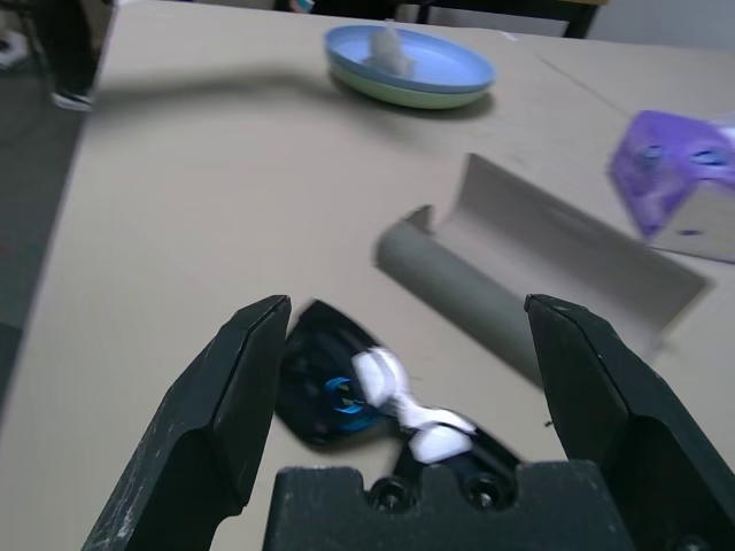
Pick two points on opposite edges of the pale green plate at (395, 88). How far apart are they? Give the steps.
Physical size ≈ 14.2 cm
Edge pixels: (336, 78), (470, 102)
Apparent size = √((470 - 336)² + (102 - 78)²) = 136 px
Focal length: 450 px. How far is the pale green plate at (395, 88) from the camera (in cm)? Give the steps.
Distance = focal length · physical size / apparent size = 450 · 14.2 / 136 = 47.0 cm
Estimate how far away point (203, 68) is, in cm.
44.1
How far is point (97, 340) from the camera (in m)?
0.200
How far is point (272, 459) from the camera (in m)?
0.176
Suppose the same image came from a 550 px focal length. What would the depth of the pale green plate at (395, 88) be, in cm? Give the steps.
Distance = focal length · physical size / apparent size = 550 · 14.2 / 136 = 57.4 cm
